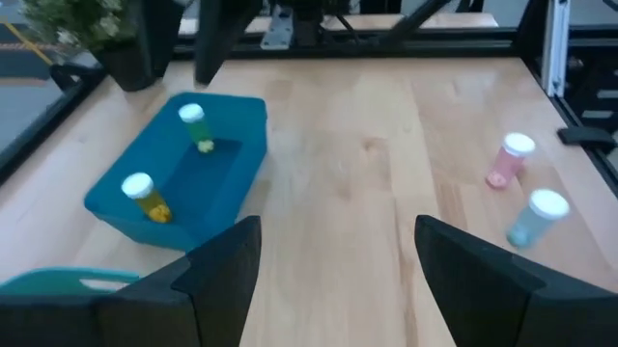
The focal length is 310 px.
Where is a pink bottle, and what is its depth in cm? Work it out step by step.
Pixel: (518, 146)
Edge pixels: (490, 184), (525, 135)
Size in pixels = √((525 − 490)² + (184 − 135)²) = 60 px
Physical size ≈ 6.4 cm
Distance from the camera = focal length × physical size / size in pixels = 310 × 6.4 / 60 = 33.1 cm
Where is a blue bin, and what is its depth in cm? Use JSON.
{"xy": [203, 181], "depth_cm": 37.8}
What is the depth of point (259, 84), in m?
0.511
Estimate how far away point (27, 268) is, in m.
0.314
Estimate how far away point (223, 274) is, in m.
0.073
